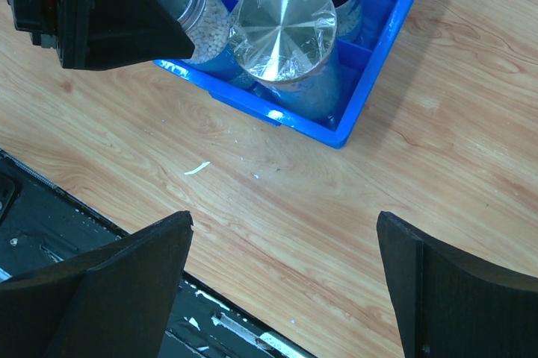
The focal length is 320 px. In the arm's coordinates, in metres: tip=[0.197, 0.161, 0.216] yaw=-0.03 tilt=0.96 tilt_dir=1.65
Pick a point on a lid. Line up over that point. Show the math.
Lid: at (282, 35)
Where the gripper would land: (319, 210)
Gap right in the image ≈ -0.008 m
Gap up in the image ≈ 0.110 m
Image right, in the arm's axes = (cos(yaw), sin(yaw)) = (cos(-0.03), sin(-0.03)) = (1.000, -0.030)
Image up, in the arm's axes = (-sin(yaw), cos(yaw)) = (0.030, 1.000)
Move = gap right × image right + gap up × image up = -0.008 × (1.000, -0.030) + 0.110 × (0.030, 1.000) = (-0.005, 0.110) m
New position = tip + move = (0.197, 0.161) + (-0.005, 0.110) = (0.192, 0.271) m
Length of the move = √((-0.005)² + 0.110²) = 0.110 m
Lined up before the move (within 0.02 m)? 0.110 ≥ 0.02, so no
